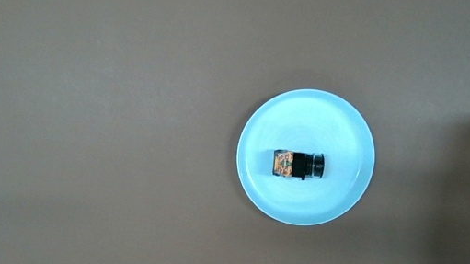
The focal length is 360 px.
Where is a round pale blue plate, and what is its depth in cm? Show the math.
Location: (305, 120)
Edge pixels: (236, 157), (373, 157)
Span in pixels = 373 − 236 = 137 px
Real span ≈ 18.6 cm
Distance = focal length × real span ÷ span in pixels = 360 × 18.6 ÷ 137 = 48.9 cm
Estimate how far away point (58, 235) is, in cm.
53.0
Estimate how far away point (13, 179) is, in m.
0.523
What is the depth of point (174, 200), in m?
0.517
